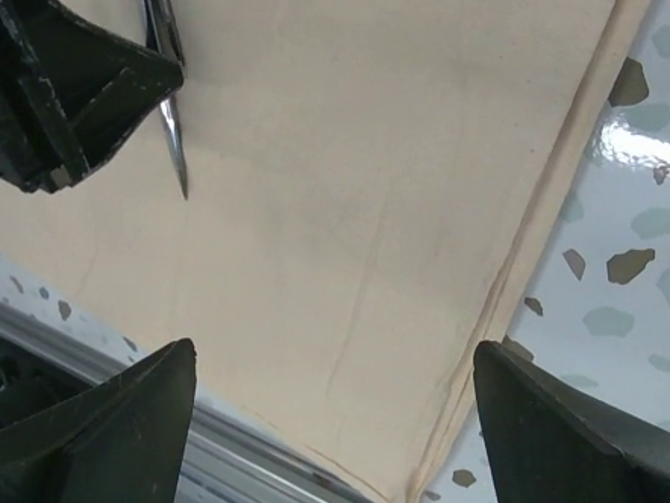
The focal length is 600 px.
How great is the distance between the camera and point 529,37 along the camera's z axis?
209 millimetres

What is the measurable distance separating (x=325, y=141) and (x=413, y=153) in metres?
0.044

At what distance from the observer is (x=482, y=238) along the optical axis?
0.252m

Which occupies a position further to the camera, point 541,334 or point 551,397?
point 541,334

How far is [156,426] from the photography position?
0.117 metres

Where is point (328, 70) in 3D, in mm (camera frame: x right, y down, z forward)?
(-3, -77, 259)

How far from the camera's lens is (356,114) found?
260mm

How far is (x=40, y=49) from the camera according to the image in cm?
22.5

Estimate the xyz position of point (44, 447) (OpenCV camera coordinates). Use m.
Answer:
(-0.040, 0.027, 0.080)

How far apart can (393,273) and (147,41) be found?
170 mm

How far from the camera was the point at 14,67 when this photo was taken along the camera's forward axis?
0.211 meters

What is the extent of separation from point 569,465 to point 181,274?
32.3cm

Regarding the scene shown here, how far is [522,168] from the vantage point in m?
0.230

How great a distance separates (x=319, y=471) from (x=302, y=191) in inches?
8.51

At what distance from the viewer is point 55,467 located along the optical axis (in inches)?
2.98

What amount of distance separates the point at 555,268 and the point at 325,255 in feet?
0.376

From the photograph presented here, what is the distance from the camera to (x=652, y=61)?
195mm

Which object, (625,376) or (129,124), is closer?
(625,376)

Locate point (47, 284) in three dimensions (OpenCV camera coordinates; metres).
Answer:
(-0.239, 0.027, 0.495)

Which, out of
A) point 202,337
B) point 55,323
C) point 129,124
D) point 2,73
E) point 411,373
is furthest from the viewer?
point 55,323

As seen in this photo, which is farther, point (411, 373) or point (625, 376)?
point (411, 373)

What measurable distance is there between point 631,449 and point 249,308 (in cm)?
29.5

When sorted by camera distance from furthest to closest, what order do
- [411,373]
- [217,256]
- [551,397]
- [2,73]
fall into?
[217,256] > [411,373] > [2,73] > [551,397]
